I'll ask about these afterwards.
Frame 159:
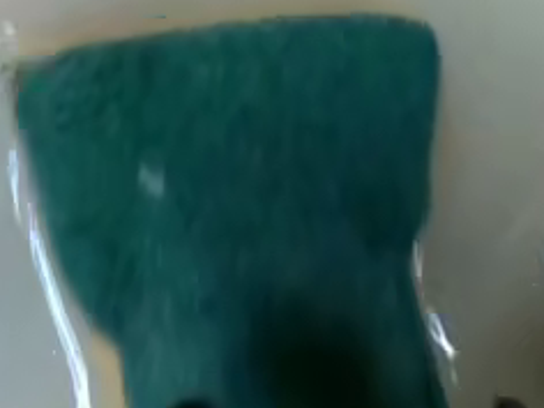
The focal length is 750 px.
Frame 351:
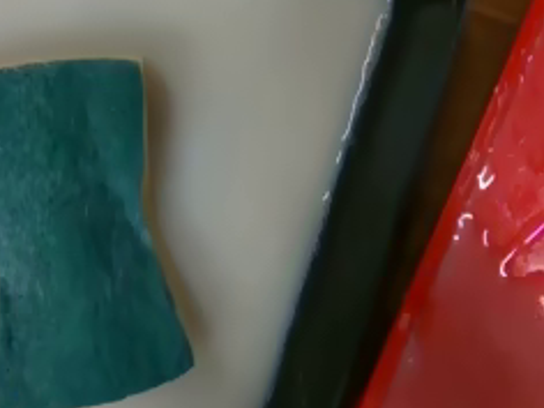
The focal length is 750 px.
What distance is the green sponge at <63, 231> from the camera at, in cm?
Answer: 19.9 cm or so.
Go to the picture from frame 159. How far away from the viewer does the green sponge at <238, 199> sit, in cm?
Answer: I'd estimate 10.7 cm.
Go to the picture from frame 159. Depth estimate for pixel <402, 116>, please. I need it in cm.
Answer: Estimated at 11.4 cm.
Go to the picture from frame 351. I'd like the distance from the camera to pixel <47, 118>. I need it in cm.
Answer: It's 19.5 cm away.
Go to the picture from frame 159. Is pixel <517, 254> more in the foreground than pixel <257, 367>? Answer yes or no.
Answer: No.
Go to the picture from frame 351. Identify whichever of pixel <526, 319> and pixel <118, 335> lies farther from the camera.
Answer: Probably pixel <526, 319>.
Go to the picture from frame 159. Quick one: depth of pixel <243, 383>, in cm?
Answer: About 10.5 cm from the camera.
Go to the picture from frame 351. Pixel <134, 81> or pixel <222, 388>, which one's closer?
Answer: I'd say pixel <134, 81>.
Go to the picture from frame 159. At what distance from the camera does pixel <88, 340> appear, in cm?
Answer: About 12.0 cm from the camera.
